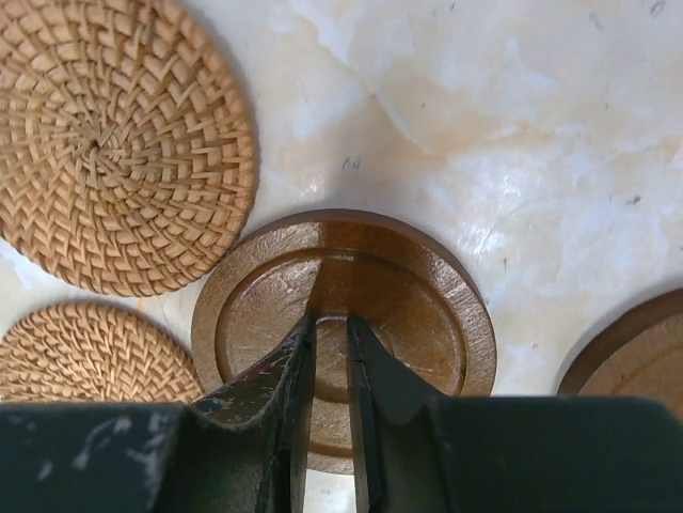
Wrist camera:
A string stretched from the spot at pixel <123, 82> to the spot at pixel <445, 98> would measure 0.10 metres.
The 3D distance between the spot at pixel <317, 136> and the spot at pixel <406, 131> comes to 0.03 metres.
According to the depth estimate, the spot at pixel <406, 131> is 0.13 metres from the camera.
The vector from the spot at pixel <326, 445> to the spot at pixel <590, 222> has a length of 0.12 metres.
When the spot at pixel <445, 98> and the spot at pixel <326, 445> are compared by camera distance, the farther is the spot at pixel <326, 445>.
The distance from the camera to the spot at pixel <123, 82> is 0.12 metres.
